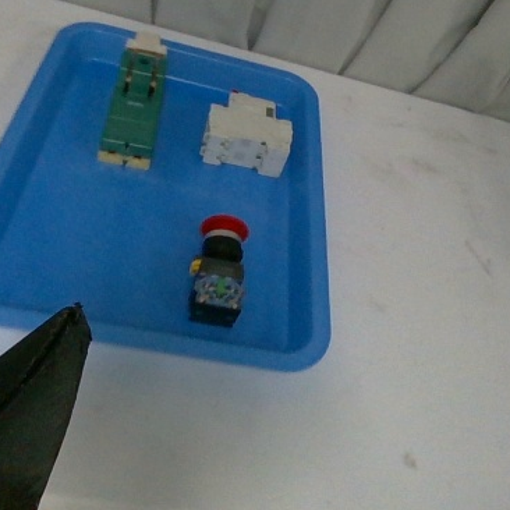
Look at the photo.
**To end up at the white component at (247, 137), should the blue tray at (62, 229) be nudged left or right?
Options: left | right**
right

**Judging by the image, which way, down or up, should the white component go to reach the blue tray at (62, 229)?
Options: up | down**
down

